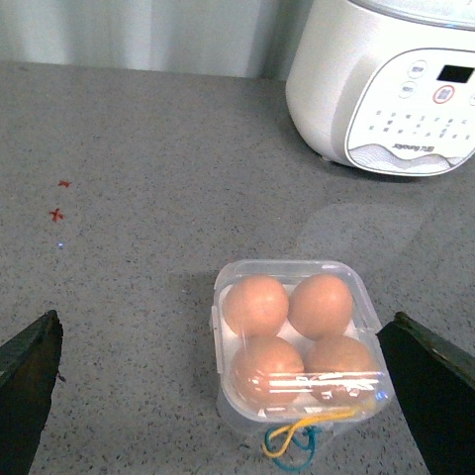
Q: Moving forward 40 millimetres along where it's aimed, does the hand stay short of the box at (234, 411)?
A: Yes.
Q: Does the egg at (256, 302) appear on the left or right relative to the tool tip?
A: Right.
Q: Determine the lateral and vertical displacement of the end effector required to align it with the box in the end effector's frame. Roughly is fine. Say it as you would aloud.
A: Right: eighteen millimetres, then down: one hundred twenty-seven millimetres.
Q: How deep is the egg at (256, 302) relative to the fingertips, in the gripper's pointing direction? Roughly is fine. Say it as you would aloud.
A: One hundred sixteen millimetres.
